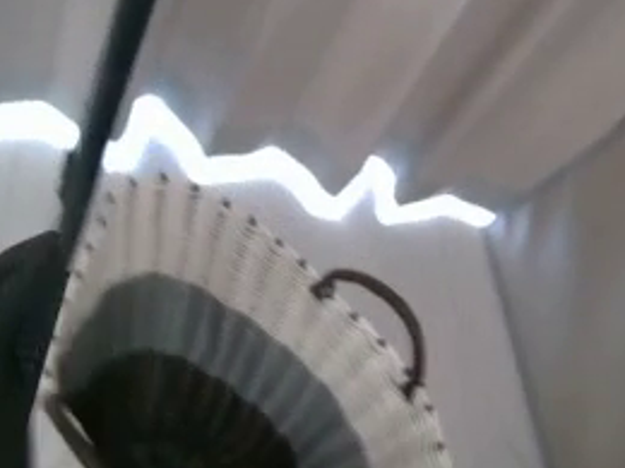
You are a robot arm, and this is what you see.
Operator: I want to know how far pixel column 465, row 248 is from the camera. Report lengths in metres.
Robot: Around 1.513 m.
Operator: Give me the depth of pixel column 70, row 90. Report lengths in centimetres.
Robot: Around 127.2 cm.
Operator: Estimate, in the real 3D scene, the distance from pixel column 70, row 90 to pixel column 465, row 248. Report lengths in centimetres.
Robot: Around 77.3 cm.
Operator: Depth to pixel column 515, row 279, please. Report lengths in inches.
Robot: Around 58.8 in.
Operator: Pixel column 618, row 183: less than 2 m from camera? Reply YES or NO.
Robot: YES.
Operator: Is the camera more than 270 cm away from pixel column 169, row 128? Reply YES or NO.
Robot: NO.
